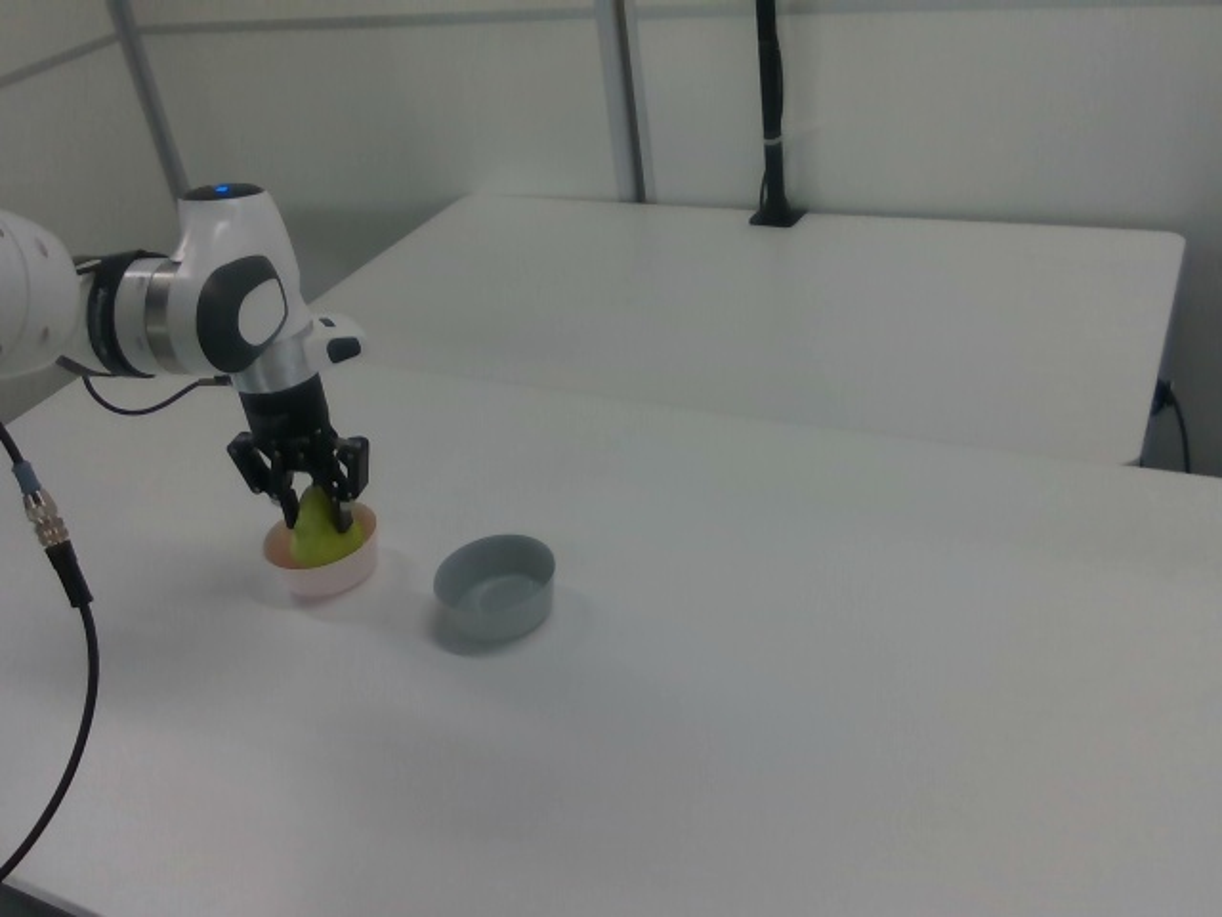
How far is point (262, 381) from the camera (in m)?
1.045
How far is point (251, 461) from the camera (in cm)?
115.0
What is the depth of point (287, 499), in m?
1.171
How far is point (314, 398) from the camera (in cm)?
108.9
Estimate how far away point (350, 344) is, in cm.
108.2
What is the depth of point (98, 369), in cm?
96.5
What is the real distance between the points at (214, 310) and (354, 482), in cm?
26.0
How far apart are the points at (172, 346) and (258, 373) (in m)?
0.122
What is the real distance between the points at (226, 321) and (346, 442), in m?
0.221
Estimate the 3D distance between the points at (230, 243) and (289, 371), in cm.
13.8
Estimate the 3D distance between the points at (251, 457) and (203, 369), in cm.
22.2
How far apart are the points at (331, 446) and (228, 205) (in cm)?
25.4
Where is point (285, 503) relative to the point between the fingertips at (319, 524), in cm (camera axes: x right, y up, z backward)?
-3.0, 2.2, 1.8
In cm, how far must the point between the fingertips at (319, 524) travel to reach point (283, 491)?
5.0
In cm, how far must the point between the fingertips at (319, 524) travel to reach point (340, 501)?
5.1
